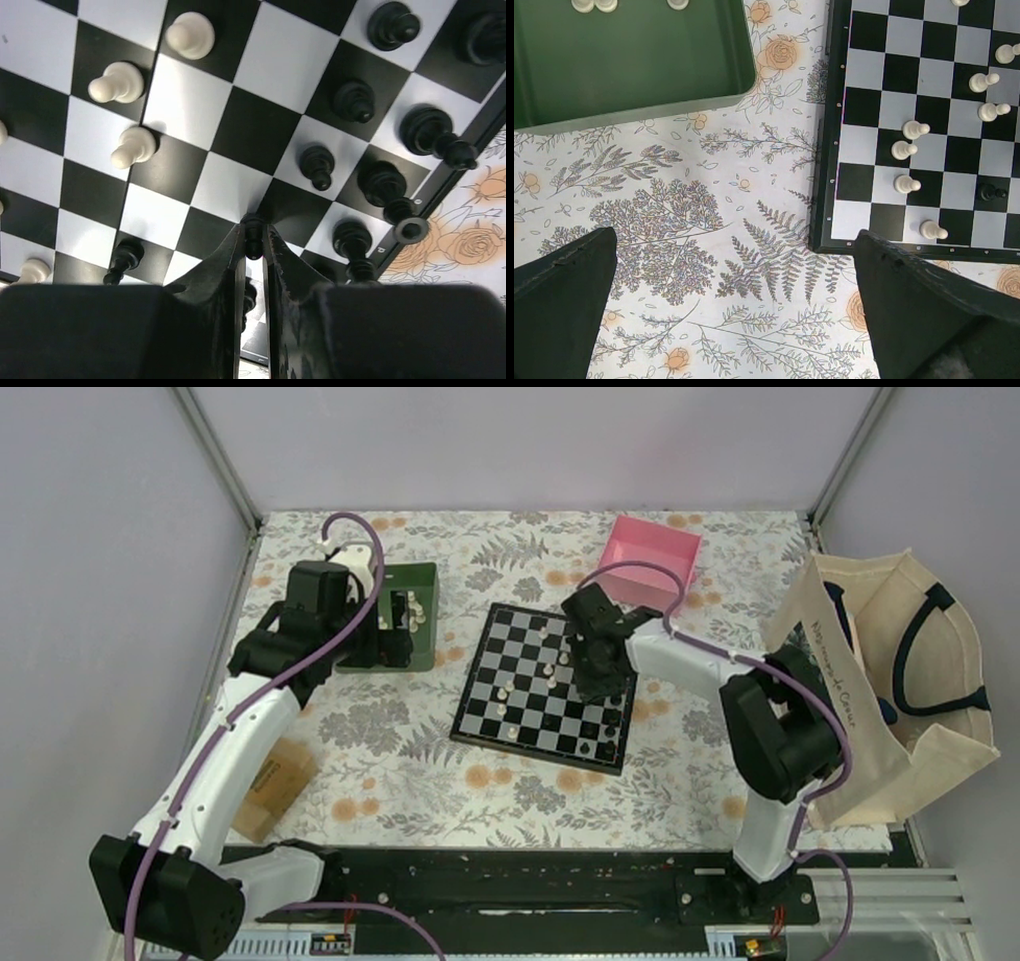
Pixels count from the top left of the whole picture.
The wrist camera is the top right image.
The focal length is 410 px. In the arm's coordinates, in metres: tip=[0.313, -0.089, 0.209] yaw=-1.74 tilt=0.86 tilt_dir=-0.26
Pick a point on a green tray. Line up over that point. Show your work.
Green tray: pixel (611, 66)
Where the gripper would land: (707, 205)
Error right in the image ≈ -0.080 m
Error up in the image ≈ 0.112 m
Image right, in the arm's axes = (cos(yaw), sin(yaw)) = (cos(-1.74), sin(-1.74)) = (-0.168, -0.986)
Image up, in the arm's axes = (-sin(yaw), cos(yaw)) = (0.986, -0.168)
Move = error right × image right + error up × image up = -0.080 × (-0.168, -0.986) + 0.112 × (0.986, -0.168) = (0.124, 0.060) m
Target = tip + move = (0.313, -0.089) + (0.124, 0.060) = (0.437, -0.029) m
Length of the move = √(0.124² + 0.060²) = 0.138 m
Lined up before moving (within 0.02 m)? 0.138 ≥ 0.02, so no
